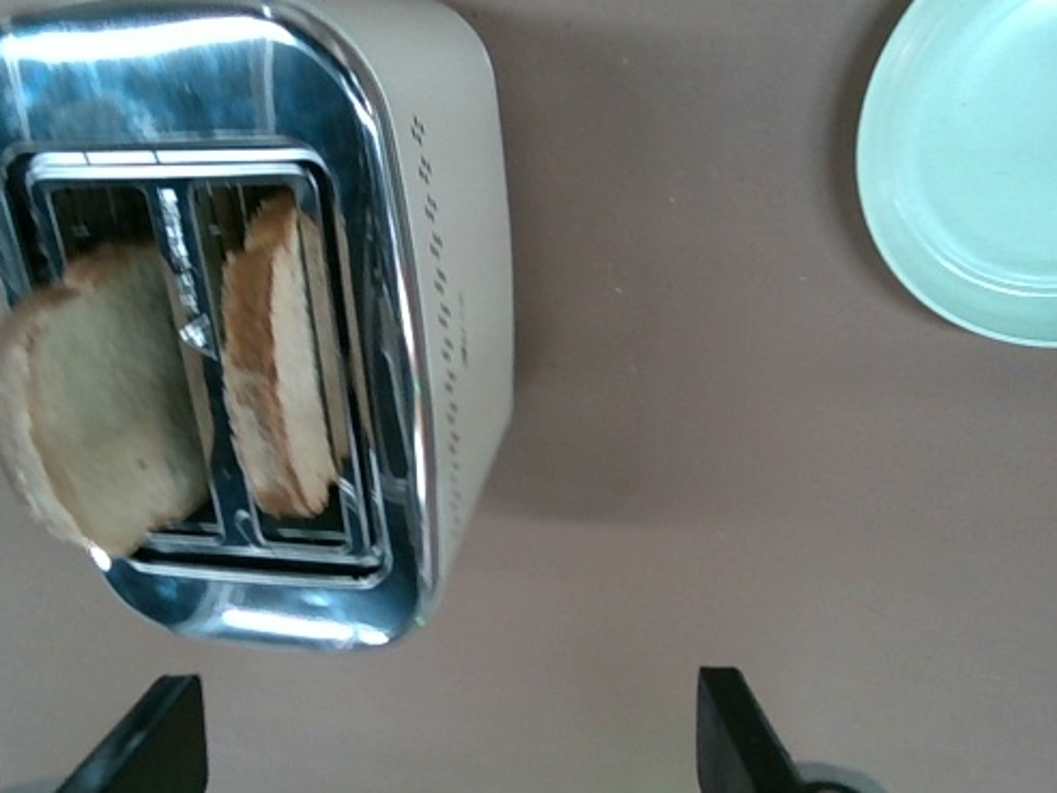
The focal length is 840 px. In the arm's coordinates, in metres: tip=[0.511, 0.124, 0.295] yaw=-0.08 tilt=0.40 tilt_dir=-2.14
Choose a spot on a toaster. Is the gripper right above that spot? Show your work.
Toaster: at (142, 108)
Spot straight below the gripper: (599, 249)
Offset right in the picture ≈ -0.126 m
Offset up in the picture ≈ 0.094 m
Picture right, in the arm's axes = (cos(yaw), sin(yaw)) = (cos(-0.08), sin(-0.08)) = (0.997, -0.080)
Picture up, in the arm's axes = (-sin(yaw), cos(yaw)) = (0.080, 0.997)
Move = offset right × picture right + offset up × picture up = -0.126 × (0.997, -0.080) + 0.094 × (0.080, 0.997) = (-0.118, 0.104) m
Goal = tip + move = (0.511, 0.124) + (-0.118, 0.104) = (0.393, 0.228) m
Length of the move = √((-0.118)² + 0.104²) = 0.157 m
Lined up (within 0.02 m)? 0.157 ≥ 0.02, so no
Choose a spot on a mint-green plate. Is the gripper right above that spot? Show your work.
Mint-green plate: at (1025, 134)
Spot straight below the gripper: (599, 249)
Offset right in the picture ≈ 0.191 m
Offset up in the picture ≈ 0.062 m
Picture right, in the arm's axes = (cos(yaw), sin(yaw)) = (cos(-0.08), sin(-0.08)) = (0.997, -0.080)
Picture up, in the arm's axes = (-sin(yaw), cos(yaw)) = (0.080, 0.997)
Move = offset right × picture right + offset up × picture up = 0.191 × (0.997, -0.080) + 0.062 × (0.080, 0.997) = (0.195, 0.047) m
Goal = tip + move = (0.511, 0.124) + (0.195, 0.047) = (0.706, 0.171) m
Length of the move = √(0.195² + 0.047²) = 0.201 m
Lined up (within 0.02 m)? 0.201 ≥ 0.02, so no
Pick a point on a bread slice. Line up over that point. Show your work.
Bread slice: at (89, 407)
Spot straight below the gripper: (599, 249)
Offset right in the picture ≈ -0.151 m
Offset up in the picture ≈ 0.002 m
Picture right, in the arm's axes = (cos(yaw), sin(yaw)) = (cos(-0.08), sin(-0.08)) = (0.997, -0.080)
Picture up, in the arm's axes = (-sin(yaw), cos(yaw)) = (0.080, 0.997)
Move = offset right × picture right + offset up × picture up = -0.151 × (0.997, -0.080) + 0.002 × (0.080, 0.997) = (-0.150, 0.014) m
Goal = tip + move = (0.511, 0.124) + (-0.150, 0.014) = (0.361, 0.138) m
Length of the move = √((-0.150)² + 0.014²) = 0.151 m
Lined up to begin with (within 0.02 m)? 0.151 ≥ 0.02, so no
